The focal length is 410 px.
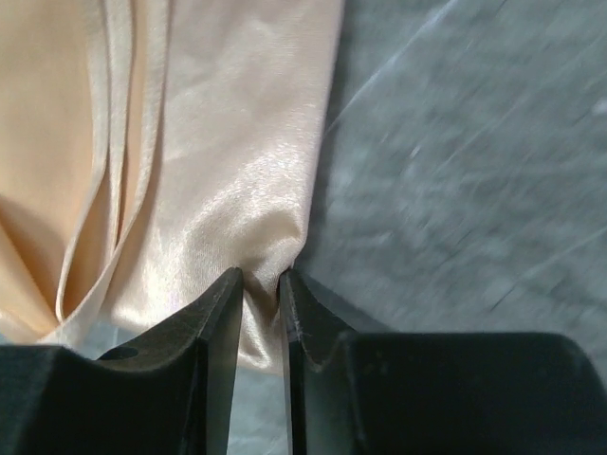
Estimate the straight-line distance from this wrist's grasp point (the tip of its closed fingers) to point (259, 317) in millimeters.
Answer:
19

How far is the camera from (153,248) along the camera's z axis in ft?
0.549

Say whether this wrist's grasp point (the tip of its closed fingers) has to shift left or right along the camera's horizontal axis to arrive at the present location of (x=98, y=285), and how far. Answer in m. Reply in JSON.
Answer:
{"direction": "left", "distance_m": 0.076}

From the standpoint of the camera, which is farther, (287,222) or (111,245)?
(111,245)

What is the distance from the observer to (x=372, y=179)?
0.446 ft

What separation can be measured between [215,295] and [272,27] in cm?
8.9

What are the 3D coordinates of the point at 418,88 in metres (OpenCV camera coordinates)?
(0.034, -0.042, 0.126)

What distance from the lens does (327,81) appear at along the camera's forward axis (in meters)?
0.131

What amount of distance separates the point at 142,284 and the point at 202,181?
5.6 centimetres

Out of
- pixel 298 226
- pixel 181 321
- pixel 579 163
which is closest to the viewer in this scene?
pixel 181 321

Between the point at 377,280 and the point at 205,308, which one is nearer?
the point at 205,308

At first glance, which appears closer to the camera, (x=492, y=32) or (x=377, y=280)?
(x=492, y=32)

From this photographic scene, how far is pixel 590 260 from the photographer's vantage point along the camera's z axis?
0.119 metres

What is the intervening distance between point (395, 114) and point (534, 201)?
47 mm

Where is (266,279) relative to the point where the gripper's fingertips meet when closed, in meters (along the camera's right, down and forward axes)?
(0.001, 0.001, 0.004)

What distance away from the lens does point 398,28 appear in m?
0.124

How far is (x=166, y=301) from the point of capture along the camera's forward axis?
16.8cm

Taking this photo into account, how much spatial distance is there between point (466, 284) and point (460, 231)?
0.056ft

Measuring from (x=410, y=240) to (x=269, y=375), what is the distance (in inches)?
3.14

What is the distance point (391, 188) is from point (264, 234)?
0.155 ft

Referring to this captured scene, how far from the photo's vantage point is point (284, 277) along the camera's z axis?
135mm

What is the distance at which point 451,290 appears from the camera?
13.5 cm

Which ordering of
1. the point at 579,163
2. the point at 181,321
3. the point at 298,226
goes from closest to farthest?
the point at 181,321, the point at 579,163, the point at 298,226

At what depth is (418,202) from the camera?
0.434 feet

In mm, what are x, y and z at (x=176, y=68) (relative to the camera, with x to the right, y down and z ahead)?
(-47, -59, 149)

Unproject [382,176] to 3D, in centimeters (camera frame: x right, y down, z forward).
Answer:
(2.5, -1.6, 13.5)

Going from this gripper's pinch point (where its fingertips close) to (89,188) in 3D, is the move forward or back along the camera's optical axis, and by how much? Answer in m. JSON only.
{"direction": "forward", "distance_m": 0.023}
